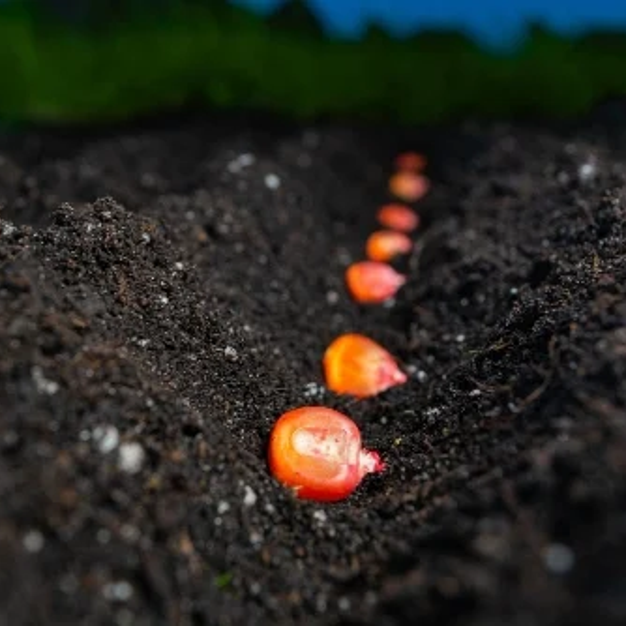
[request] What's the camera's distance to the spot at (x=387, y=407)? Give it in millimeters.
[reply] 138 mm
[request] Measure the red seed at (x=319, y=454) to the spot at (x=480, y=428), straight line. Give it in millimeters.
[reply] 15 mm
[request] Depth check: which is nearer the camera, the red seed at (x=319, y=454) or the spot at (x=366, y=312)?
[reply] The red seed at (x=319, y=454)
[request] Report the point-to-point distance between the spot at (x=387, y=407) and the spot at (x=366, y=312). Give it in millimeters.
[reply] 24 mm
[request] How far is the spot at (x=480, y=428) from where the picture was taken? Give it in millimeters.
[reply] 124 mm
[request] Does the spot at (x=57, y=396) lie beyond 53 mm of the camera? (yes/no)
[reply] Yes
